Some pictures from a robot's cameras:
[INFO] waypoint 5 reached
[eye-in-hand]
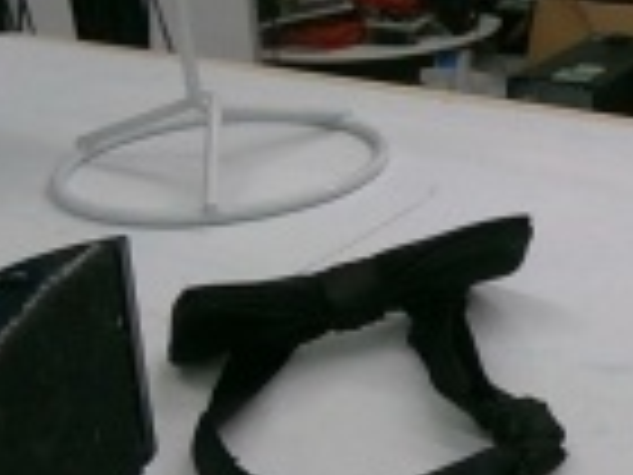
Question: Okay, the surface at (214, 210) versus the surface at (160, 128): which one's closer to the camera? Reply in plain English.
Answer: The surface at (214, 210).

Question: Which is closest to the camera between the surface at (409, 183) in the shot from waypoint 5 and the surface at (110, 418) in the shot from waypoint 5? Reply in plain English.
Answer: The surface at (110, 418) in the shot from waypoint 5 is closer.

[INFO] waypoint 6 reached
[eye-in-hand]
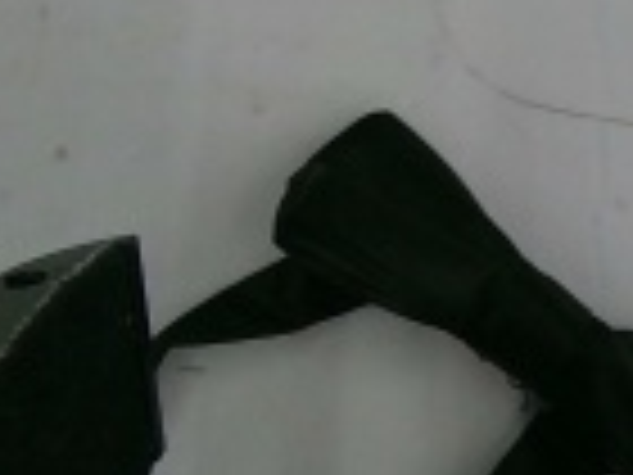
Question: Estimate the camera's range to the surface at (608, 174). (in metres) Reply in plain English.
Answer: It's 0.194 metres away.

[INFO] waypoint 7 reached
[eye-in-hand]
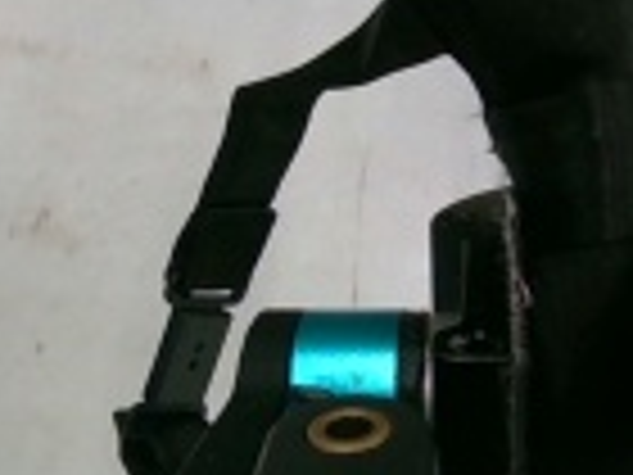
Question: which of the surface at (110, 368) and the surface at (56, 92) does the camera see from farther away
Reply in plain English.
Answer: The surface at (56, 92), it's more distant.

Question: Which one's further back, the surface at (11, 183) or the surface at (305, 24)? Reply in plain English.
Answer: the surface at (305, 24)

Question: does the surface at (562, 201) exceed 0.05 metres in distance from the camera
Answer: yes

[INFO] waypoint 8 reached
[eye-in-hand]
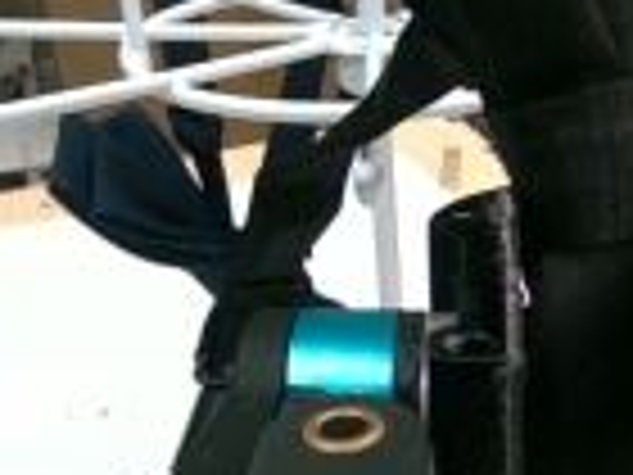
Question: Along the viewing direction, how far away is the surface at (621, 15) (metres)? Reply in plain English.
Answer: That's 0.088 metres.

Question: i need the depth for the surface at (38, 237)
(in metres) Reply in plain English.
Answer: Around 0.592 metres.

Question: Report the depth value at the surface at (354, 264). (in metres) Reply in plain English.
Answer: The camera is 0.530 metres from the surface at (354, 264).

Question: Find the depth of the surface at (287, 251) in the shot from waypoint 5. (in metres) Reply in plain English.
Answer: Somewhere near 0.341 metres.

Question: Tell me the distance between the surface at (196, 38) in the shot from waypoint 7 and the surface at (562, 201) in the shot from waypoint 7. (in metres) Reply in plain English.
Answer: Roughly 0.262 metres in a straight line.

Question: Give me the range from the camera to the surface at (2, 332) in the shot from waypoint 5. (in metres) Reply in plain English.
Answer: It's about 0.080 metres away.

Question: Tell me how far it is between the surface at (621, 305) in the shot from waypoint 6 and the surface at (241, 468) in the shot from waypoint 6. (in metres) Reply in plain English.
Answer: Looks like 0.078 metres.

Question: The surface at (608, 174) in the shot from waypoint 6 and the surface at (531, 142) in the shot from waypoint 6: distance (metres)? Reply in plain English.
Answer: roughly 0.017 metres

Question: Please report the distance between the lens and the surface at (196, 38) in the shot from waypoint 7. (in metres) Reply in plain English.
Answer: The surface at (196, 38) in the shot from waypoint 7 sits about 0.339 metres away.

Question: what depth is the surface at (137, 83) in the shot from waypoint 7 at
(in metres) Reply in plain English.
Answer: About 0.324 metres.

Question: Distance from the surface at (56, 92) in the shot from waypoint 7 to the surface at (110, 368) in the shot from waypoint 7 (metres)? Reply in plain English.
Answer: Straight line: 0.099 metres.

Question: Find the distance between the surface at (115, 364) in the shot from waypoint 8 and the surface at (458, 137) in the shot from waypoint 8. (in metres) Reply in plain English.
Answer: approx 0.313 metres

